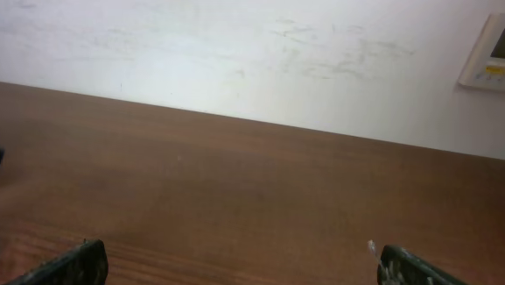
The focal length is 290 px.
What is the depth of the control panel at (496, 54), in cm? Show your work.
Actual size ≈ 13.1 cm
Edge pixels: (493, 88), (500, 14)
Size in the image = sqrt((500 - 493)^2 + (88 - 14)^2) = 74 px
Distance = focal length * actual size / size in the image = 290 * 13.1 / 74 = 51.3 cm
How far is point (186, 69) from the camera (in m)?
0.599
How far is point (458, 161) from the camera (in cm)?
56.6
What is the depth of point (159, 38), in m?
0.576
